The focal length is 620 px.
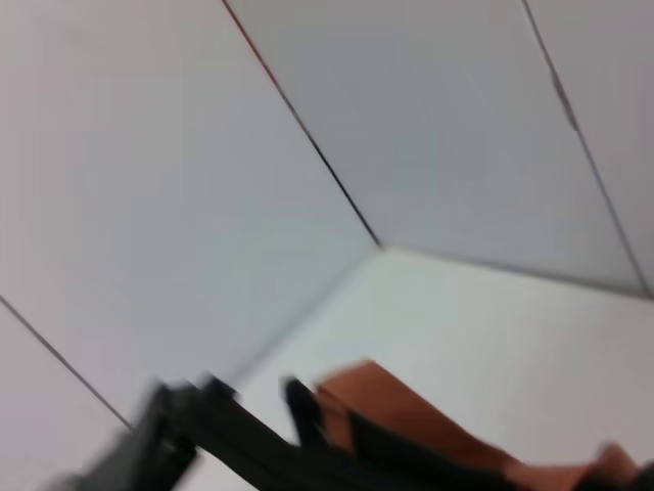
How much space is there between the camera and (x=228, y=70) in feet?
2.533

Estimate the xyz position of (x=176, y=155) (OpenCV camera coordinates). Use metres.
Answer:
(-0.191, -0.110, 0.752)

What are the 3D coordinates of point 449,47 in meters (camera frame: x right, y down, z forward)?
(0.094, -0.163, 0.510)

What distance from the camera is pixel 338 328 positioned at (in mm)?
787

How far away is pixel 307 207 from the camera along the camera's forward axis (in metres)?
0.858

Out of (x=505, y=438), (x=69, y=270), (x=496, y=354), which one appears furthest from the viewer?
(x=69, y=270)

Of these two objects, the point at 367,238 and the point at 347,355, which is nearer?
the point at 347,355

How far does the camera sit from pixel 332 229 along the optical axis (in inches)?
34.84

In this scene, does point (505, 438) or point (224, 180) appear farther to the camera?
point (224, 180)

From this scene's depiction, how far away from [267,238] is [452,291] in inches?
10.29

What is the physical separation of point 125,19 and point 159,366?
41.1 centimetres

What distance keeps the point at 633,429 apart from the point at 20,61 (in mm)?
663

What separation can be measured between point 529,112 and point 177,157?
433 mm

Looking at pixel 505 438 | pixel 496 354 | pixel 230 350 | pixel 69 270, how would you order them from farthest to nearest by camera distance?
pixel 230 350 → pixel 69 270 → pixel 496 354 → pixel 505 438

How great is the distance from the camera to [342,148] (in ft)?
2.593

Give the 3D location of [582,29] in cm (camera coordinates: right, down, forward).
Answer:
(16.1, -14.1, 40.5)

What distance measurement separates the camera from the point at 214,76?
76.3 centimetres

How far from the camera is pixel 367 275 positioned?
33.68 inches

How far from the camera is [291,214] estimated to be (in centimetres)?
84.7

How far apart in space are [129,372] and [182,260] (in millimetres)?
150

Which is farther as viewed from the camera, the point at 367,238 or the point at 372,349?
the point at 367,238

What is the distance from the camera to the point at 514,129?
0.517 meters

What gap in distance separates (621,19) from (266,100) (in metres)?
0.503
